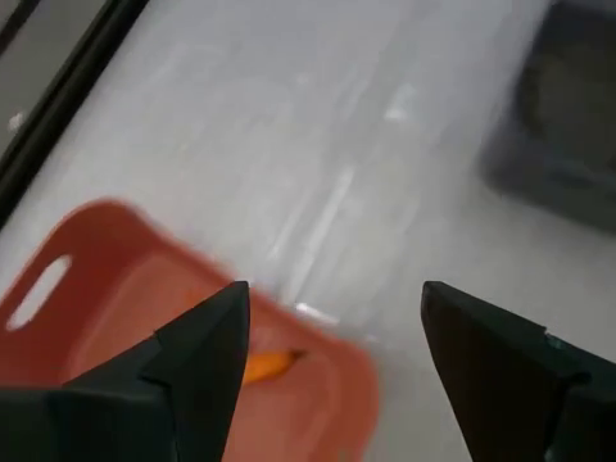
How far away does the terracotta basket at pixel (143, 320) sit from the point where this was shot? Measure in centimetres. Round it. around 29 centimetres
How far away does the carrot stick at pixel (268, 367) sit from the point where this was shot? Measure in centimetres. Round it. around 27 centimetres
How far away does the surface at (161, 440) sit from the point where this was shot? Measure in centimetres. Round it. around 6 centimetres
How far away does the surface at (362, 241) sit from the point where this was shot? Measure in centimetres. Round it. around 30 centimetres
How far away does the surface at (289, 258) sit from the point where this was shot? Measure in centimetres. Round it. around 30 centimetres
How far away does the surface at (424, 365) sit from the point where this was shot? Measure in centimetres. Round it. around 28 centimetres
